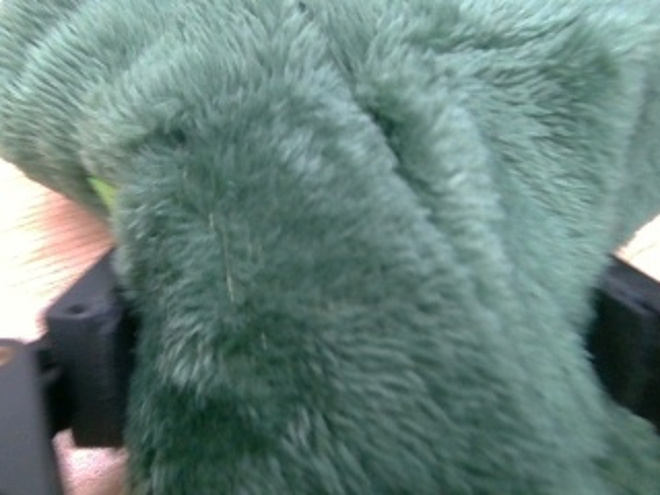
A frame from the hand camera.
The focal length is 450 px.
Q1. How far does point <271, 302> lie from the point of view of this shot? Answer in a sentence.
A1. That's 60 mm.

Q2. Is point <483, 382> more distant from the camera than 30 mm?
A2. yep

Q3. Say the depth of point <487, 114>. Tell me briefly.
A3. Looks like 67 mm.

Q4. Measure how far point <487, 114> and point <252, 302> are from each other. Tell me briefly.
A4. Straight line: 44 mm.

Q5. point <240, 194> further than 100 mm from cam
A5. nope

